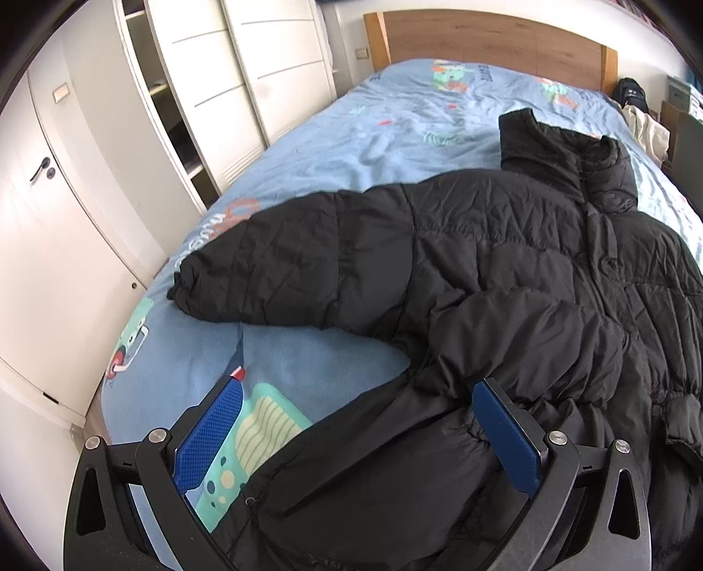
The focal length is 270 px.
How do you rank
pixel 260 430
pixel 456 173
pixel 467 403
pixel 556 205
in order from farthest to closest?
1. pixel 456 173
2. pixel 556 205
3. pixel 260 430
4. pixel 467 403

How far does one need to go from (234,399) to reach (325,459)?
0.332 ft

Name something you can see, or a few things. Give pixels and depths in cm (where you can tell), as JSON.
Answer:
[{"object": "large black puffer jacket", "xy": [505, 272], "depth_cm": 22.8}, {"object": "bed", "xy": [395, 110], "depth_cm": 76.6}, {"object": "wooden headboard", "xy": [483, 39]}]

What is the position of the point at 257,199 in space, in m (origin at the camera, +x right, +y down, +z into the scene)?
(-0.201, -0.196, 0.496)

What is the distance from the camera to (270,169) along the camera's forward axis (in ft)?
1.948

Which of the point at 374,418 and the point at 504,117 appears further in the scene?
the point at 504,117

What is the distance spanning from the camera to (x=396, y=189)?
1.101 feet

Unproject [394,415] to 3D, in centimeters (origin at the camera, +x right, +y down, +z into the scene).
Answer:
(2.6, 8.3, 17.1)

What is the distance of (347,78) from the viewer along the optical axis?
1.505 metres

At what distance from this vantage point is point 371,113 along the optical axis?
77.0 centimetres

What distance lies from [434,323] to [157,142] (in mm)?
926

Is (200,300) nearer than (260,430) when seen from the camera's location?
No

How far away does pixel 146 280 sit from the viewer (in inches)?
43.80

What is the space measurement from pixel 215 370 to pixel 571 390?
14.32 inches

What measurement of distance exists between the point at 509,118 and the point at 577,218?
25.8 cm

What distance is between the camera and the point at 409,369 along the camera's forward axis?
21.7cm

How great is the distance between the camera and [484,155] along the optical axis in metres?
0.439

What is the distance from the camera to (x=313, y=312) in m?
0.254
